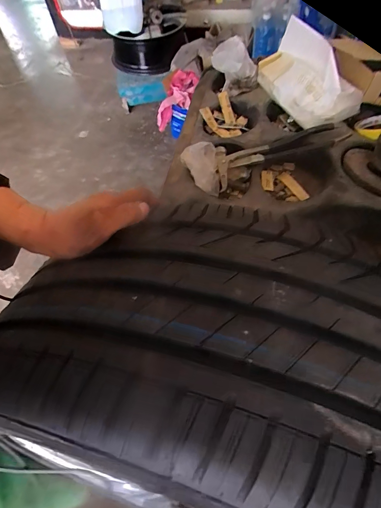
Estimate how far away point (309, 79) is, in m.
0.474
